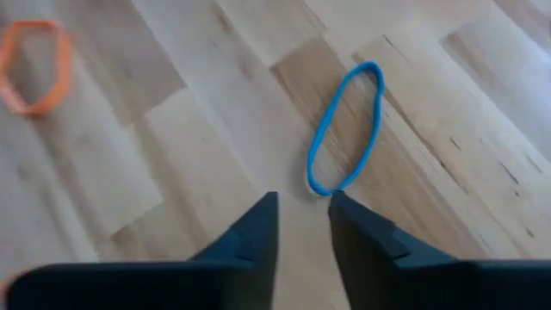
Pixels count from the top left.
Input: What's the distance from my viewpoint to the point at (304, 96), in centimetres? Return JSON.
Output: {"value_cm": 15.8}
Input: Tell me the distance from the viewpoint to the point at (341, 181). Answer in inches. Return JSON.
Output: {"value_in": 5.8}
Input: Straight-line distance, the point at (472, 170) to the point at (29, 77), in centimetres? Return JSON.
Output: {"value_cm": 26.0}
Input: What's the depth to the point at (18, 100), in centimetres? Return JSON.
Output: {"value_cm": 16.5}
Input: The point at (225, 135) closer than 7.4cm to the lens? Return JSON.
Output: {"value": false}
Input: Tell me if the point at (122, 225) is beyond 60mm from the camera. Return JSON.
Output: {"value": true}
